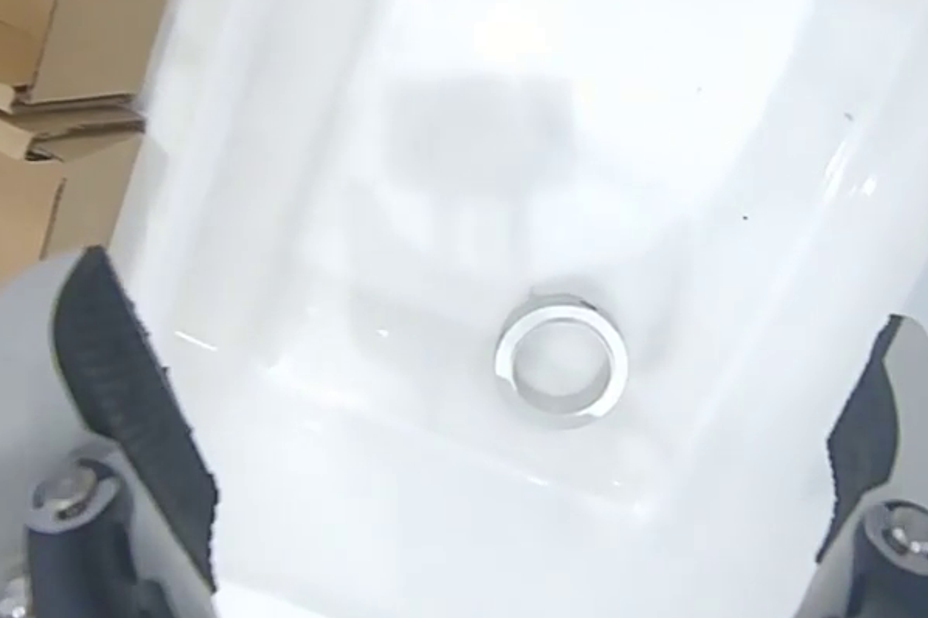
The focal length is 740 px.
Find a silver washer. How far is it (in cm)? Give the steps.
Location: (600, 397)
Opposite edges: (516, 312), (613, 408)
Apparent size = sqrt((613 - 516)**2 + (408 - 312)**2) = 136 px
Physical size ~ 5.1 cm
Distance = focal length * physical size / apparent size = 740 * 5.1 / 136 = 27.7 cm
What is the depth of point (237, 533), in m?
0.307
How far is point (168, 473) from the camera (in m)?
0.094
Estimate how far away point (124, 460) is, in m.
0.080
